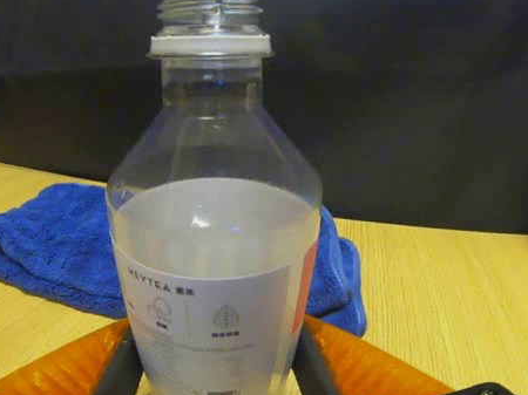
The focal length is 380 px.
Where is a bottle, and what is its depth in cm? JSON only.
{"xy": [214, 185], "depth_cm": 8.3}
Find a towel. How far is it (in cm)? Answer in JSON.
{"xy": [41, 244], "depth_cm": 29.8}
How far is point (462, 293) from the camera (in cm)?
26.1
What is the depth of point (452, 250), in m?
0.344
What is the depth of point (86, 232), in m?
0.310
